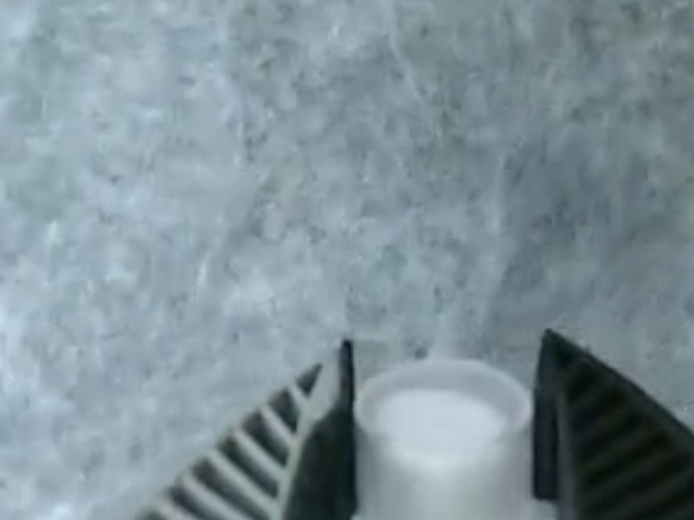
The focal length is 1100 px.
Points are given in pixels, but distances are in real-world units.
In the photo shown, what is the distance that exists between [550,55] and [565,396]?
89 mm

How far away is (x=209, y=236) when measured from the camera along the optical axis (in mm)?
199

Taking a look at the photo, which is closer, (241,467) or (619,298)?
(241,467)

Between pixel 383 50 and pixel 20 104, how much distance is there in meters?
0.064

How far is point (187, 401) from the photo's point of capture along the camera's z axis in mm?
197

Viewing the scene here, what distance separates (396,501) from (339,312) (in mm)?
72

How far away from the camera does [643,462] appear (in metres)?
0.109

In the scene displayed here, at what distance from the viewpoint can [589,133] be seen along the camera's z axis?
7.61 inches

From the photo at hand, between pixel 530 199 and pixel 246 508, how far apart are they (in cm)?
10.3

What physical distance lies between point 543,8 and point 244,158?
60 millimetres

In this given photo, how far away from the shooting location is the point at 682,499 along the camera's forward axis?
0.103 m

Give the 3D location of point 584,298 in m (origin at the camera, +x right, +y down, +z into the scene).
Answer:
(0.042, 0.007, 0.191)

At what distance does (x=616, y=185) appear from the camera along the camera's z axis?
0.192 metres

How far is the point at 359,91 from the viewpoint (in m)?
0.198

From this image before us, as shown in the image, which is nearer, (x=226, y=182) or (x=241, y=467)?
(x=241, y=467)

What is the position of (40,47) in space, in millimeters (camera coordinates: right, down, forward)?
(-54, -37, 204)

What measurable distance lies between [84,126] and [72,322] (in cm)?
3.4

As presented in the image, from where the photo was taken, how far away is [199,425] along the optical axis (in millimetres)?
197

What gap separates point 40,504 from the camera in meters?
0.198

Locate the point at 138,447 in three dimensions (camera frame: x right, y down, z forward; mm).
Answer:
(-36, 32, 198)

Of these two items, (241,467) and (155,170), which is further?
(155,170)
